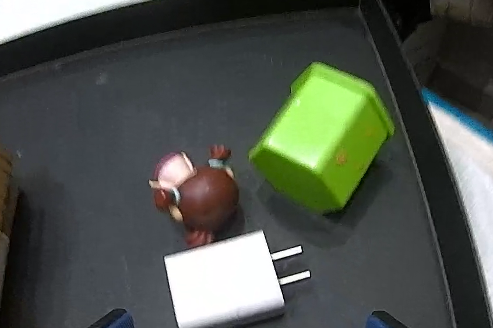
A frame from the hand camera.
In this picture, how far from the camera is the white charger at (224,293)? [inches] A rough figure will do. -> ~7 in
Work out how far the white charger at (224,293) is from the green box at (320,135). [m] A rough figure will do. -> ~0.07 m
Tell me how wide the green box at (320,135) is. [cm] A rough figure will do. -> ~5 cm
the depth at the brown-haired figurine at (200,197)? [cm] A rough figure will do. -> ~19 cm
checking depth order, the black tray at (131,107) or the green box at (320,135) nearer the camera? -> The green box
